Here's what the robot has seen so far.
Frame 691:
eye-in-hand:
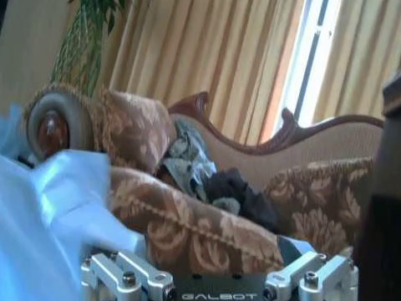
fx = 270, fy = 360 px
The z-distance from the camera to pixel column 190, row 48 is 8.6 ft.
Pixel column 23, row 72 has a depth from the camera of 7.9 ft.
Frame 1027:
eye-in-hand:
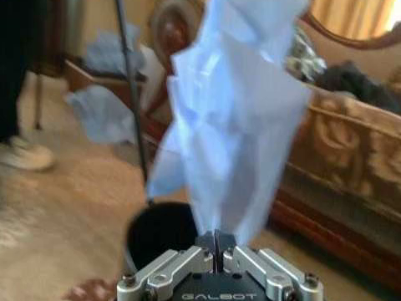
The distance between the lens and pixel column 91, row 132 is 4.6 ft.
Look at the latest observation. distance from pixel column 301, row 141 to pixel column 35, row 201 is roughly 2.8 ft
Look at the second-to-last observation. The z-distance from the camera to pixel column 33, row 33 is 7.9 ft.
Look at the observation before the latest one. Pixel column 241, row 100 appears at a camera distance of 8.2 ft.
